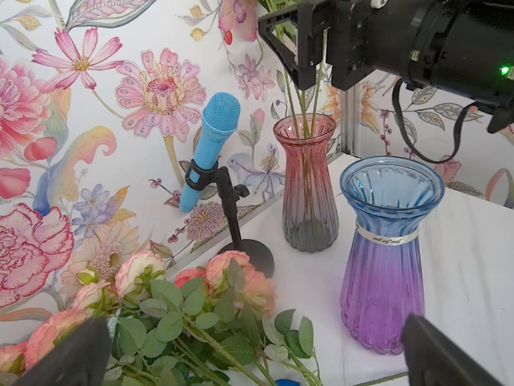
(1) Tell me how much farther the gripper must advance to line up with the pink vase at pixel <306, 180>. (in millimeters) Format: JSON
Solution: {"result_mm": 365}
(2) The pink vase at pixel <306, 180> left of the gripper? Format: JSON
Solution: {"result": false}
